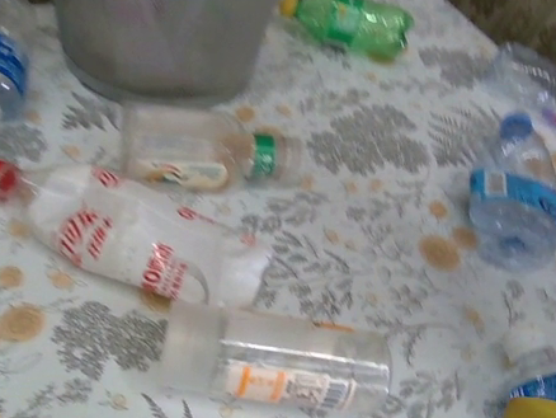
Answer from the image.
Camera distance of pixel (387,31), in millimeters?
roughly 629 mm
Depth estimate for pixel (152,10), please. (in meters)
roughly 0.411 m
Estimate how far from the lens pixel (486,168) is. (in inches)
roughly 21.0 in
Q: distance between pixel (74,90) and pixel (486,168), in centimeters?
roughly 42.8 cm
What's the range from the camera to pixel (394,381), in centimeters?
roughly 38.1 cm
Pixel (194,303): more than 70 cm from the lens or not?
no
